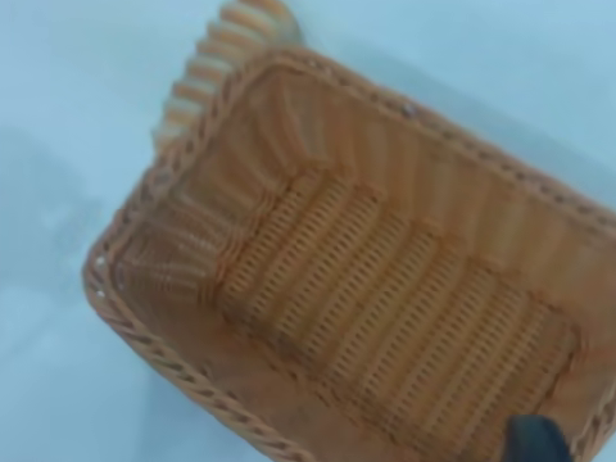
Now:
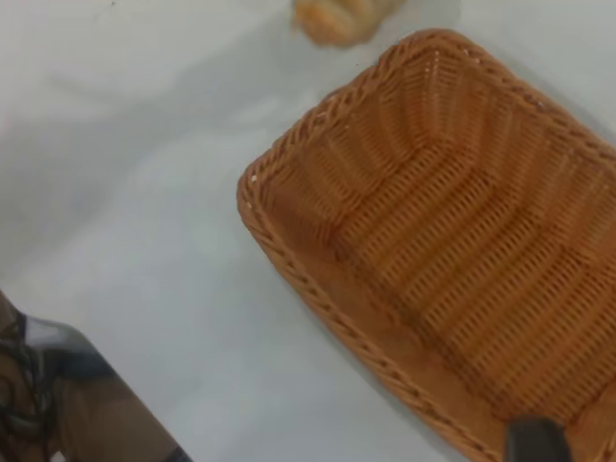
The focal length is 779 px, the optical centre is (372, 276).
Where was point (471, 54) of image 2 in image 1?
[320, 67]
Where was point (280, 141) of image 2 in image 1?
[121, 212]
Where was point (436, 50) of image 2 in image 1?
[280, 70]
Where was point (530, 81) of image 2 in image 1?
[403, 76]
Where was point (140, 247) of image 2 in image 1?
[9, 347]
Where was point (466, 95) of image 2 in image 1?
[327, 112]
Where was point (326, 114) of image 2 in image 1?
[168, 170]
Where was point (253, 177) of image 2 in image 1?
[98, 260]
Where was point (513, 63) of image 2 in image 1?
[381, 59]
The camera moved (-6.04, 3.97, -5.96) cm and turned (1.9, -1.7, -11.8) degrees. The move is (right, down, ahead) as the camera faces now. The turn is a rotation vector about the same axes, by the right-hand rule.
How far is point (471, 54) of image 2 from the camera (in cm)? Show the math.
Same point in image 1: (320, 67)
Lens distortion: small
With the camera's turn undone = (320, 67) rotated by (-1.9, 1.7, 11.8) degrees = (384, 91)
Disparity in x = 384 − 471 = -87 px
Pixels from centre = 384 − 372 = 12 px
Depth = (focal length × move right − pixels from centre × move ahead) ÷ disparity = (779 × (-6.04) − 12 × (-5.96)) ÷ (-87) = (-4705.16 − (-71.52)) ÷ (-87) = -4633.64 ÷ (-87) = 53.3 cm
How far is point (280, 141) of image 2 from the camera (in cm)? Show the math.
Same point in image 1: (121, 212)
Lens distortion: small
With the camera's turn undone = (121, 212) rotated by (-1.9, 1.7, 11.8) degrees = (162, 191)
Disparity in x = 162 − 280 = -118 px
Pixels from centre = 162 − 372 = -210 px
Depth = (focal length × move right − pixels from centre × move ahead) ÷ disparity = (779 × (-6.04) − (-210) × (-5.96)) ÷ (-118) = (-4705.16 − 1251.6) ÷ (-118) = -5956.76 ÷ (-118) = 50.5 cm
